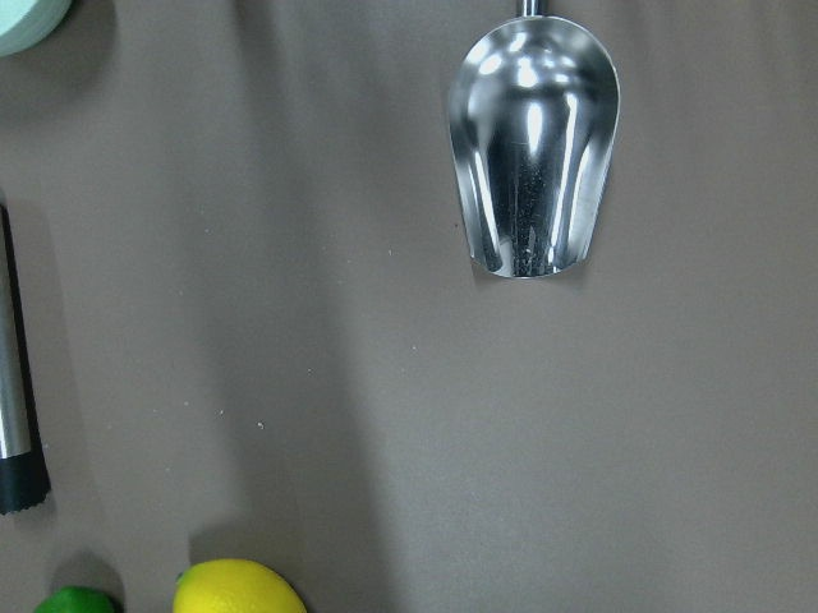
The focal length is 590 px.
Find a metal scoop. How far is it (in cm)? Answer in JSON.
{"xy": [534, 88], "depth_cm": 33.7}
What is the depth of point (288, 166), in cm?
37.9
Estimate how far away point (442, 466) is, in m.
0.382
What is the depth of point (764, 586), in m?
0.374
